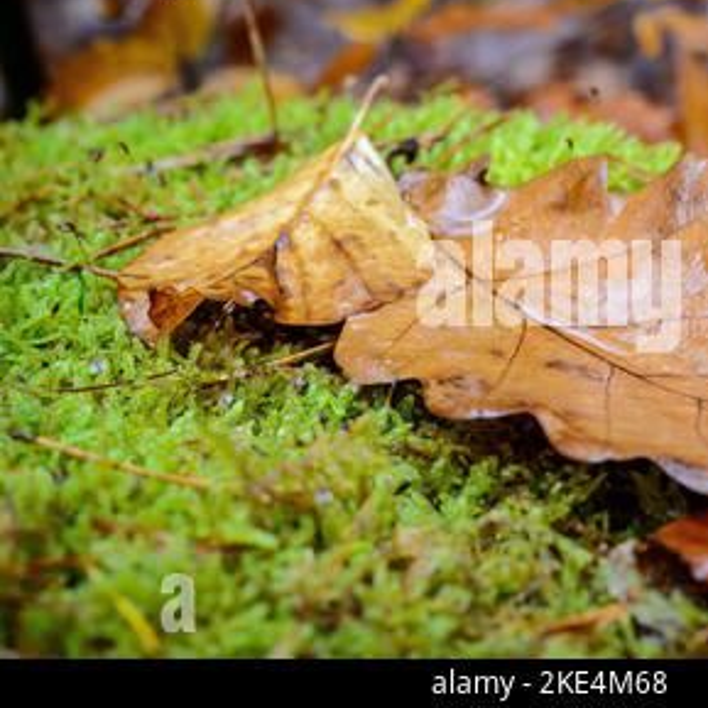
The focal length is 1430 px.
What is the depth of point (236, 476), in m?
0.190
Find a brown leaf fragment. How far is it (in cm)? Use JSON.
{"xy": [655, 334], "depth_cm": 21.2}
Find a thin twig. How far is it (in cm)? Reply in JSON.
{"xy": [211, 380], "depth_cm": 21.4}
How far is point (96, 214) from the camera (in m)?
0.266
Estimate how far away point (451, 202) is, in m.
0.245
